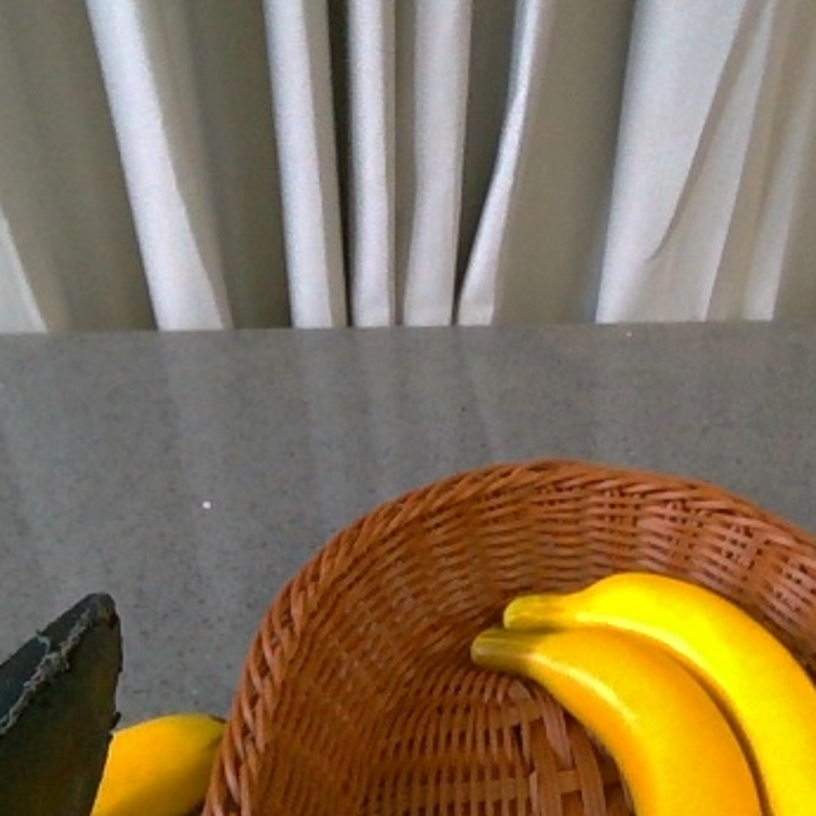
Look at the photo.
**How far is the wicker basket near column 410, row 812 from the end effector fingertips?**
265 mm.

